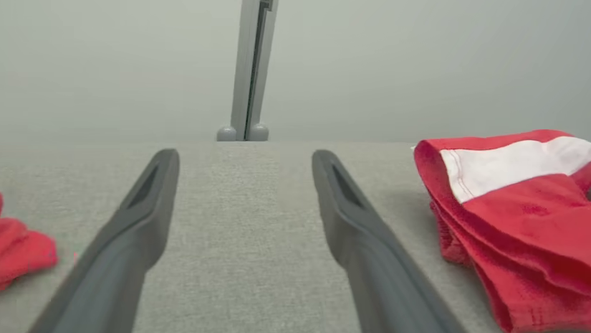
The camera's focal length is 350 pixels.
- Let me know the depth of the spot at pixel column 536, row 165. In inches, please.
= 11.7
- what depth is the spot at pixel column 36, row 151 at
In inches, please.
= 13.1
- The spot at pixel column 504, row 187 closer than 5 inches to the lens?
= no
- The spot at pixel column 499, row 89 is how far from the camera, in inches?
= 33.2
